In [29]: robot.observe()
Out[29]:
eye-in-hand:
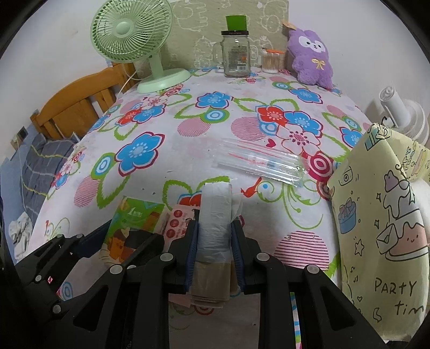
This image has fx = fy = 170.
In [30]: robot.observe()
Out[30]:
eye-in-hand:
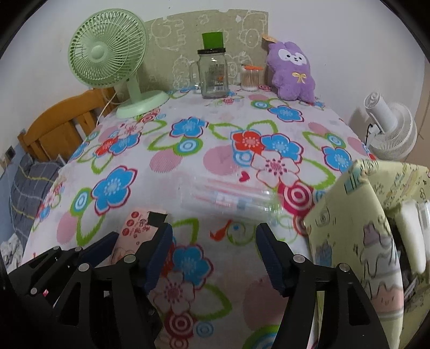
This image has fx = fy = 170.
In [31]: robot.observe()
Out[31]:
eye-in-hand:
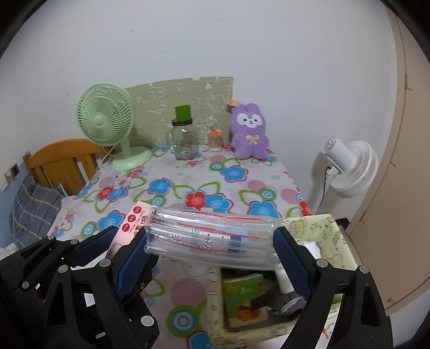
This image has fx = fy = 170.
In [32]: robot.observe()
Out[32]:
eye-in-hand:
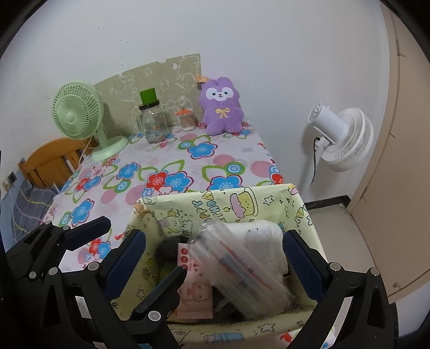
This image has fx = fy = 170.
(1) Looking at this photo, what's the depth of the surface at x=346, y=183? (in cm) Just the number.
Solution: 92.1
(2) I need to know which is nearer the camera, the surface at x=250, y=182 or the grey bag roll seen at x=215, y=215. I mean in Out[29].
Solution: grey bag roll seen at x=215, y=215
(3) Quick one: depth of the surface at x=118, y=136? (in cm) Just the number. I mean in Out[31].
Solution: 45.2
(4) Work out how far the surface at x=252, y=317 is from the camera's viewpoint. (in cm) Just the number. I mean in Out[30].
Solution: 10.5
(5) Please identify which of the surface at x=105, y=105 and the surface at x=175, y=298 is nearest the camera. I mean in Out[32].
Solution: surface at x=175, y=298
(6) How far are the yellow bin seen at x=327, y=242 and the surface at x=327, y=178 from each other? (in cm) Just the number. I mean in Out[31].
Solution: 53.7
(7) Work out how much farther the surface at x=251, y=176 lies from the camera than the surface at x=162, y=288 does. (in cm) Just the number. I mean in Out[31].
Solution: 25.7
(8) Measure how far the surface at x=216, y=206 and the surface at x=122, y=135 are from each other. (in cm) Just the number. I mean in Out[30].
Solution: 28.7
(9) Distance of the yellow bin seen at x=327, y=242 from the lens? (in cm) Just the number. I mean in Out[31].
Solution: 20.8
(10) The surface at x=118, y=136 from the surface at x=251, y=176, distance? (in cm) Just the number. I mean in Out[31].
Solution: 43.8
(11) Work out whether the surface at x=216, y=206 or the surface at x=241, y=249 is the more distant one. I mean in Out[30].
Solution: surface at x=216, y=206
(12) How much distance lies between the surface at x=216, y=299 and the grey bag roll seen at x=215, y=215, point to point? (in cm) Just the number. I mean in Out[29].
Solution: 6.1
